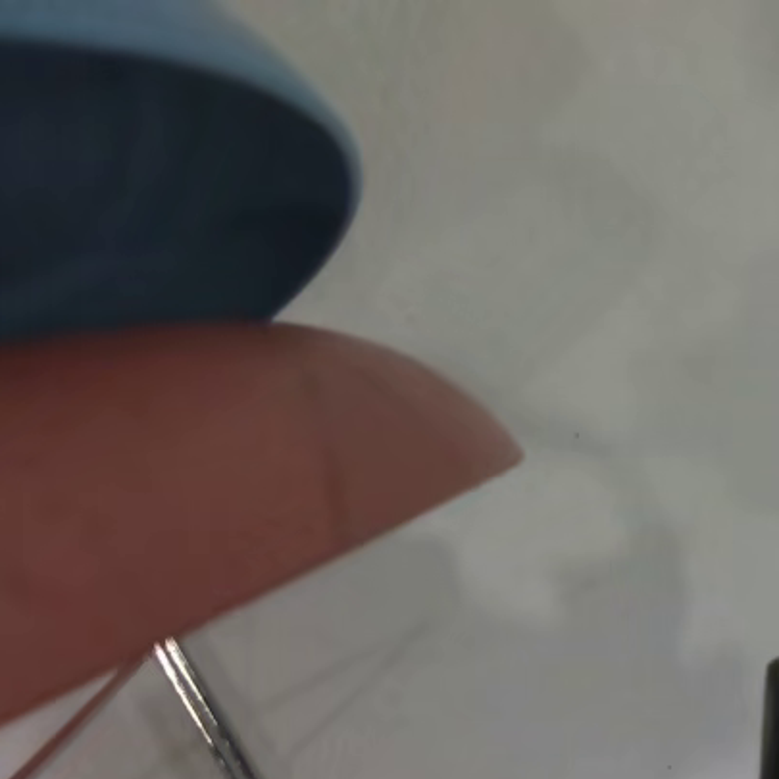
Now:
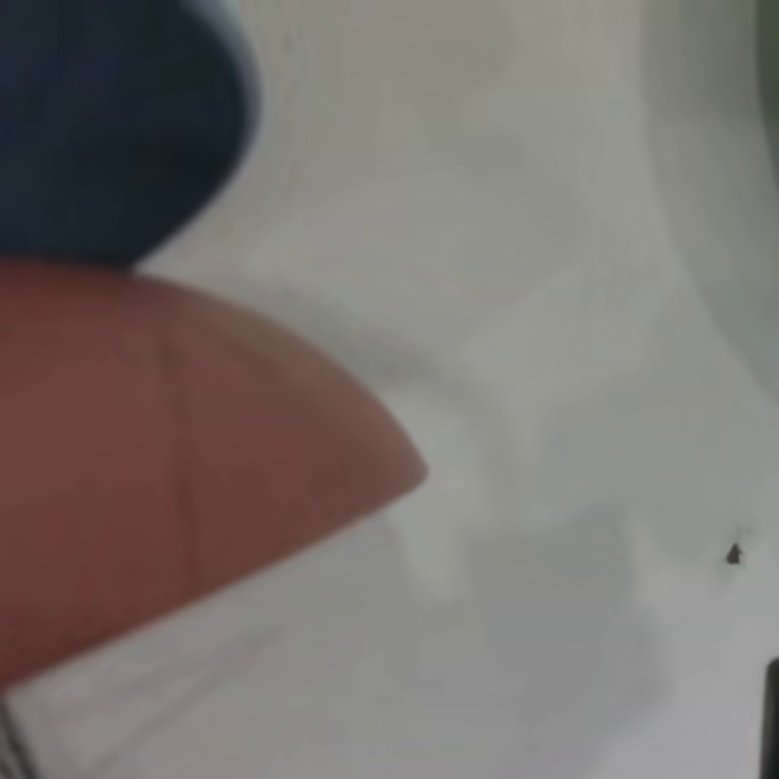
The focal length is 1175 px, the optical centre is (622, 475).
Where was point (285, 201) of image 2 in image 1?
[400, 240]
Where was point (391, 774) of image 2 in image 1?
[546, 738]
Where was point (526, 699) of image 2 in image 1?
[659, 663]
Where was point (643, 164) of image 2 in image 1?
[717, 161]
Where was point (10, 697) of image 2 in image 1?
[218, 693]
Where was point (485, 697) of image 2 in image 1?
[622, 664]
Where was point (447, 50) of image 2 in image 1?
[527, 85]
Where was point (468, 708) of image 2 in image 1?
[608, 675]
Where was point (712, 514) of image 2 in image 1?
out of view
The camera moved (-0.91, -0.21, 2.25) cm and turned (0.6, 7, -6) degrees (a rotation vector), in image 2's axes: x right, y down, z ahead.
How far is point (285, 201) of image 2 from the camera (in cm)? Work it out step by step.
Match in image 1: (400, 240)
Lens distortion: small
Corrected for the turn = (400, 240) rotated by (-0.6, -7, 6) degrees = (274, 216)
Parallax in y = 216 - 201 = 15 px
Pixels from centre = 216 - 475 = -259 px
Depth = (focal length * move down - pixels from centre * move ahead) / parallax = (1175 * (-0.21) - (-259) * 2.25) / 15 = (-246.75 - (-582.75)) / 15 = 336 / 15 = 22.4 cm
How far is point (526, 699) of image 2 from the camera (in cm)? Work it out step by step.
Match in image 1: (659, 663)
Lens distortion: small
Corrected for the turn = (659, 663) rotated by (-0.6, -7, 6) degrees = (495, 672)
Parallax in x = 495 - 526 = -31 px
Pixels from centre = 495 - 622 = -127 px
Depth = (focal length * move right - pixels from centre * move ahead) / parallax = (1175 * (-0.91) - (-127) * 2.25) / (-31) = (-1069.25 - (-285.75)) / (-31) = -783.5 / (-31) = 25.3 cm
